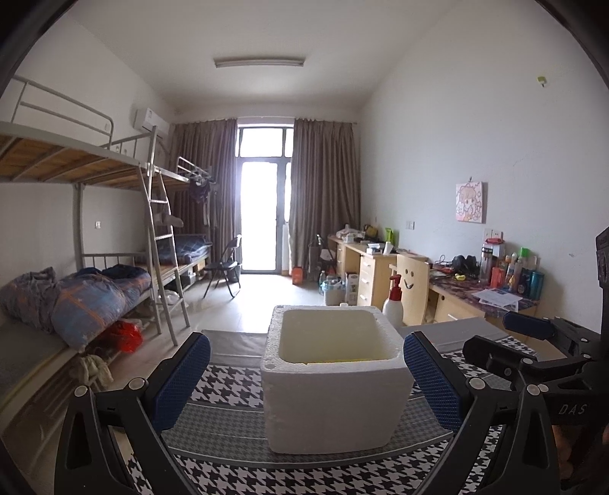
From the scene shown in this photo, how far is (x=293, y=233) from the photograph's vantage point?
3.83 metres

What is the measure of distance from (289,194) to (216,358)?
11.954 feet

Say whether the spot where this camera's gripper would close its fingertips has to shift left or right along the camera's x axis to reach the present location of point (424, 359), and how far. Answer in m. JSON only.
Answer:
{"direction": "right", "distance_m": 0.052}

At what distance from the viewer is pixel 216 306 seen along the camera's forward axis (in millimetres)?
2584

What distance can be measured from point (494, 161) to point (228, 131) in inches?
149.29

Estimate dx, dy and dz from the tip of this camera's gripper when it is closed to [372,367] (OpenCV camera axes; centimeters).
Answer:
(6.8, 7.0, 8.8)

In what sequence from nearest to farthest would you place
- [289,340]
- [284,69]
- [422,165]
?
[289,340] < [422,165] < [284,69]

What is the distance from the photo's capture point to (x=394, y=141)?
2.46 m

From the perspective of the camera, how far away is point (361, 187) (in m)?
3.76

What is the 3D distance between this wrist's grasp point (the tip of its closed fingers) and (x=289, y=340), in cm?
25.1

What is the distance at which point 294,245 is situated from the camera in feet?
12.66

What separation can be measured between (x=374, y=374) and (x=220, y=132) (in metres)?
4.21

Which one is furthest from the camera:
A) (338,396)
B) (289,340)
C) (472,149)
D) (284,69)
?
(284,69)

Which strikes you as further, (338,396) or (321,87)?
(321,87)

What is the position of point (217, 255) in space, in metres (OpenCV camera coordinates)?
(-1.470, -0.164, 3.692)

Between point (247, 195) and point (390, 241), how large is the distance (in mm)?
2448

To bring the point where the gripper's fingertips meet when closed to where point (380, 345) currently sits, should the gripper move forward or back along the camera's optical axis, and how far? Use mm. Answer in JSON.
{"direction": "forward", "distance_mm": 179}

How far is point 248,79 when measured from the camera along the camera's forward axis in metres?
2.57

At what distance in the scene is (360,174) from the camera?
3.78 metres

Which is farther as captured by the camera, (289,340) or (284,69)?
(284,69)

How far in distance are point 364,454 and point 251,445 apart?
161 millimetres

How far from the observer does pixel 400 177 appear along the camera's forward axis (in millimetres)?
2445

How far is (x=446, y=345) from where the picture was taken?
0.52 metres

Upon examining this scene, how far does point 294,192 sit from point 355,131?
159.5 centimetres

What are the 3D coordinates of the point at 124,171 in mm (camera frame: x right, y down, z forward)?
(-1537, -789, 1422)

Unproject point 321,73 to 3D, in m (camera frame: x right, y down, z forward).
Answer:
(0.211, -2.690, 2.479)

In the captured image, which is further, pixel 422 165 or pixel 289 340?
pixel 422 165
